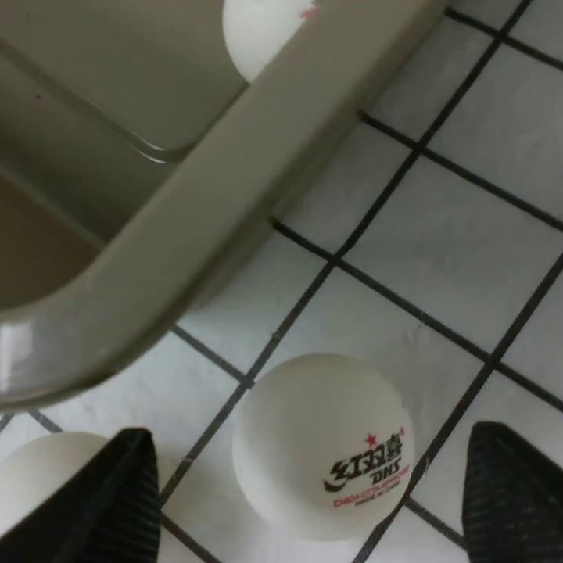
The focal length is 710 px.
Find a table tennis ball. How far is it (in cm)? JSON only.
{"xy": [323, 446], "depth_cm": 13.9}
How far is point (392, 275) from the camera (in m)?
0.185
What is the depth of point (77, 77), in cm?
21.7
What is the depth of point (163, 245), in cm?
9.9
